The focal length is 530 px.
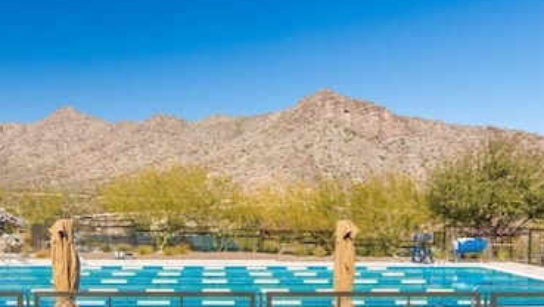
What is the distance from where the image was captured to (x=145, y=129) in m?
76.0

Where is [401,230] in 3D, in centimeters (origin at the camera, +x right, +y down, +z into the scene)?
(510, 309, 2104)

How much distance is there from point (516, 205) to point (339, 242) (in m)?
17.0

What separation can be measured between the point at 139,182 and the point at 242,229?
17.3ft

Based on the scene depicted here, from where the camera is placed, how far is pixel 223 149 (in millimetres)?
67299

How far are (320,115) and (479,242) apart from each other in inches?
2135

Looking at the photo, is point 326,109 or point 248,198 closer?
point 248,198

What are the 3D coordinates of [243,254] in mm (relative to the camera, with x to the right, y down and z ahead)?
(-1101, 3936, 20154)

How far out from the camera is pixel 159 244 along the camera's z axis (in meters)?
21.1

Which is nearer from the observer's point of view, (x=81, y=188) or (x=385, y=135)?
(x=81, y=188)

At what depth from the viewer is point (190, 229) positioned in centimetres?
2178

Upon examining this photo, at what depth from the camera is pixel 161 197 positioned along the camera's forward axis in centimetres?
2190

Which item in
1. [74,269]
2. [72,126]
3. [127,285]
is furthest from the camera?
[72,126]

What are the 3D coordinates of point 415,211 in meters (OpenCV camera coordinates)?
(5.69, 2.37, 21.41)

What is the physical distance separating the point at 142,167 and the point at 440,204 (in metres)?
43.6

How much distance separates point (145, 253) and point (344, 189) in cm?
956

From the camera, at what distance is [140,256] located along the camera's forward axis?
19.4 m

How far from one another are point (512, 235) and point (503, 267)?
5029mm

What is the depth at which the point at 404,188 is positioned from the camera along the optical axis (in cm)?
2293

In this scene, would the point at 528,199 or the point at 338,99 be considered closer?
the point at 528,199

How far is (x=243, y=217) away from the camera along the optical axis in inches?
887

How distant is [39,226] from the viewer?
19.2 meters

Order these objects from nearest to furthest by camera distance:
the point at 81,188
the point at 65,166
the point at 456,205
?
the point at 456,205, the point at 81,188, the point at 65,166
